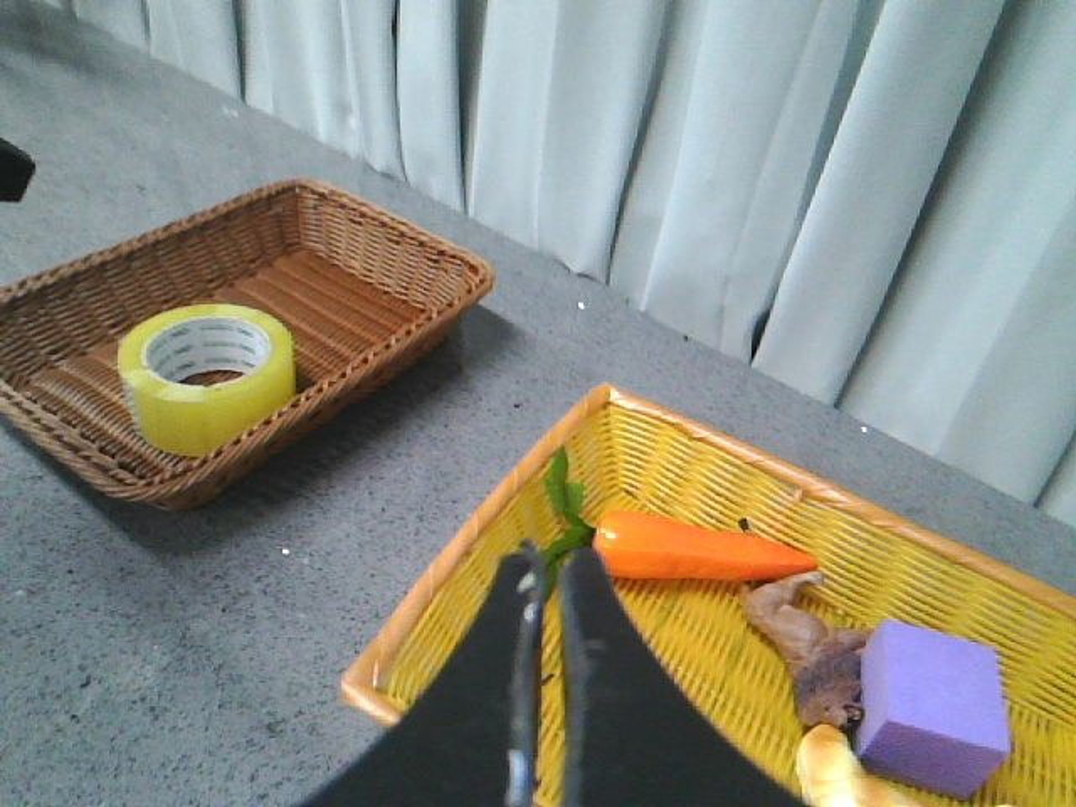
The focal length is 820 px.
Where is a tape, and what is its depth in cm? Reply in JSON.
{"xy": [214, 337], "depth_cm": 59.1}
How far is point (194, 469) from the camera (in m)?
0.473
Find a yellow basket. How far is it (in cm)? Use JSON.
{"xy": [641, 458], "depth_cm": 56.6}
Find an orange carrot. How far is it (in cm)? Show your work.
Position in the image: (641, 545)
Edge pixels: (594, 544), (792, 547)
Apparent span = sqrt((792 - 594)^2 + (547 - 544)^2) = 198 px
Actual span: about 12.4 cm
Distance = focal length * actual span / apparent span = 820 * 12.4 / 198 = 51.4 cm
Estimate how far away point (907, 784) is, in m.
0.430
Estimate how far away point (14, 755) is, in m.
0.404
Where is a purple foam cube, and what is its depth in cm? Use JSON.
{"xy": [935, 722], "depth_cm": 40.7}
